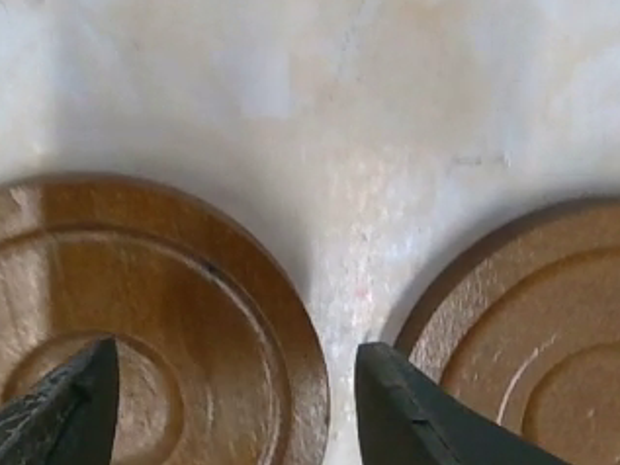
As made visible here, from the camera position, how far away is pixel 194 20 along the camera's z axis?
164 millimetres

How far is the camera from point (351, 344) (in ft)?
0.61

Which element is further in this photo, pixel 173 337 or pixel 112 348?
pixel 173 337

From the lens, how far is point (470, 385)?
184mm

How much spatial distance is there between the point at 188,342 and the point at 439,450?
0.296 ft

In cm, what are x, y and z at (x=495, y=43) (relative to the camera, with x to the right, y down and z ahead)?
(4.2, -4.2, 17.6)

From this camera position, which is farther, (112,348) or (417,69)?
(417,69)

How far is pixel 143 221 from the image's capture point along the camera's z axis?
161mm

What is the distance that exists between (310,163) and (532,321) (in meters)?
0.06

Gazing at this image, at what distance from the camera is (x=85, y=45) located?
0.16m

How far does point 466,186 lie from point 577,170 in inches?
1.08

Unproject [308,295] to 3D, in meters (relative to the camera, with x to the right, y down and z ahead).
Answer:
(-0.001, 0.015, 0.181)

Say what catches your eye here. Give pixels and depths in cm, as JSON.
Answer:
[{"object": "wooden coaster", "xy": [200, 299], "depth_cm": 16.7}]

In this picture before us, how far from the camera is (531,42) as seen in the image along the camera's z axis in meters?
0.18

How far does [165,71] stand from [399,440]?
0.10 meters

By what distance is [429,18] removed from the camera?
0.565 ft

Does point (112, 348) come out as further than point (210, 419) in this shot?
No

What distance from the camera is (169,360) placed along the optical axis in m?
0.17
